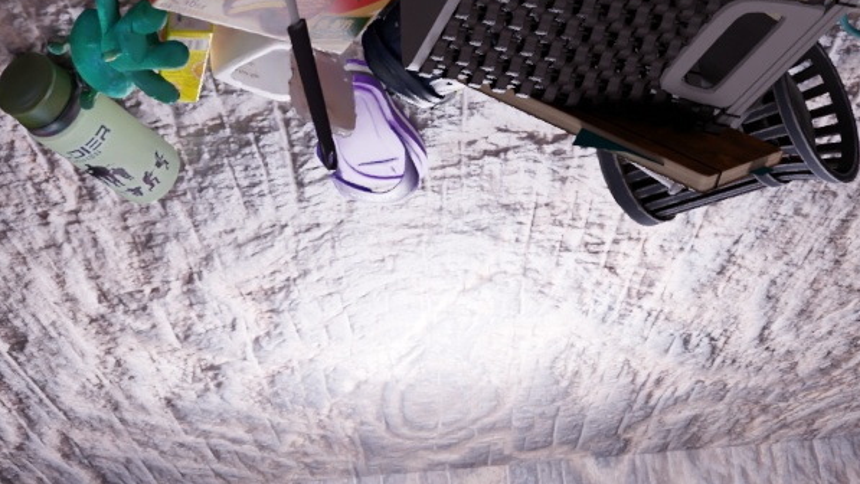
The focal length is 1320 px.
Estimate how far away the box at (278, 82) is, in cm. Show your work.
Edges: (210, 43), (355, 103)
True span ≈ 14.4 cm
Span in pixels = √((355 − 210)² + (103 − 43)²) = 157 px
Distance = focal length × true span ÷ span in pixels = 1320 × 14.4 ÷ 157 = 121.1 cm
